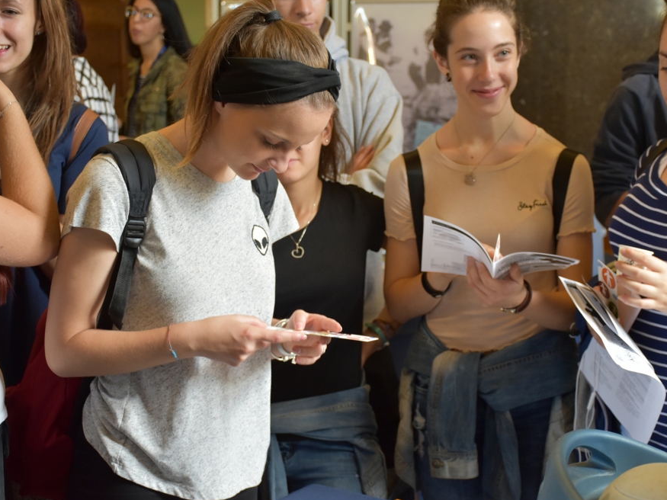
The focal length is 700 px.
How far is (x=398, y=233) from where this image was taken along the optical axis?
1.94m

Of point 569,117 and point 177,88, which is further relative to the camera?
point 569,117

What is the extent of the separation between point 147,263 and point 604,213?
5.44 feet

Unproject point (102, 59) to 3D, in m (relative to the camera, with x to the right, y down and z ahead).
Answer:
(-1.20, -1.00, 3.70)

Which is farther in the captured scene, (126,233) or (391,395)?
(391,395)

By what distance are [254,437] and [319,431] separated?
16.8 inches

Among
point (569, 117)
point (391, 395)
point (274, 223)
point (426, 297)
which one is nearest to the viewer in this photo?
point (274, 223)

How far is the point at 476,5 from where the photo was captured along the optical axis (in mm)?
1846

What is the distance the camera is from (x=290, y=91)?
126 cm

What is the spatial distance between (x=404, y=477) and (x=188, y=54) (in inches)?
49.6

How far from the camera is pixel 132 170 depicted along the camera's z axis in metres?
1.27

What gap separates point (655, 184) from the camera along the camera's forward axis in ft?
5.13

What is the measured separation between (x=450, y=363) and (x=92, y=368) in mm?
927

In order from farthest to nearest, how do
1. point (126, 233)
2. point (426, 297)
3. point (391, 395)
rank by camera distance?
point (391, 395)
point (426, 297)
point (126, 233)

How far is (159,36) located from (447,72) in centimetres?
205

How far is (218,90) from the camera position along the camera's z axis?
1.30 m

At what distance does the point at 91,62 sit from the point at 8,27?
1937mm

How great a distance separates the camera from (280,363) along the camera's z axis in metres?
1.87

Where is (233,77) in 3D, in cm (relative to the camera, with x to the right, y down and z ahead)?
(-18, -31, 127)

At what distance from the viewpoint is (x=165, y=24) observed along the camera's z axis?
3534 millimetres

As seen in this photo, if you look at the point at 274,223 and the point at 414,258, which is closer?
the point at 274,223

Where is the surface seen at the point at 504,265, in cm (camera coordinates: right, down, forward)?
(39, 4, 158)

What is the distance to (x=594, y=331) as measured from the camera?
1.39 m
